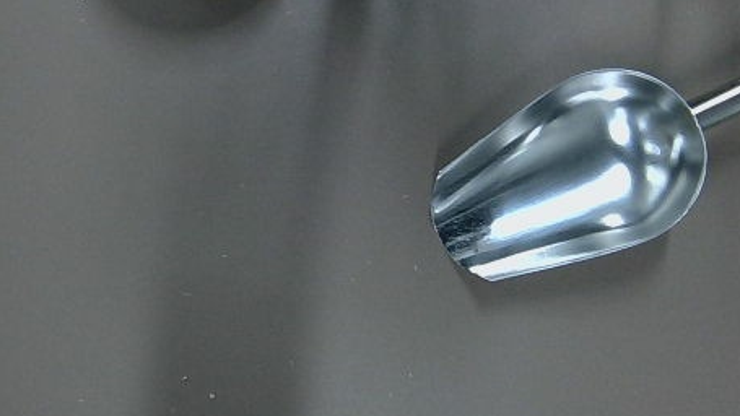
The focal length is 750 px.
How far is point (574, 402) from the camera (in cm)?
43.1
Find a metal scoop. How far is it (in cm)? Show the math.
Location: (596, 169)
Endpoints: (613, 70), (662, 233)
Span in the image = √((662 - 613)² + (233 - 70)²) = 170 px
Actual span ≈ 9.2 cm
Depth = focal length × actual span / span in the image = 750 × 9.2 / 170 = 40.6 cm
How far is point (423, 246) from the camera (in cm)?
44.6
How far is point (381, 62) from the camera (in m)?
0.460
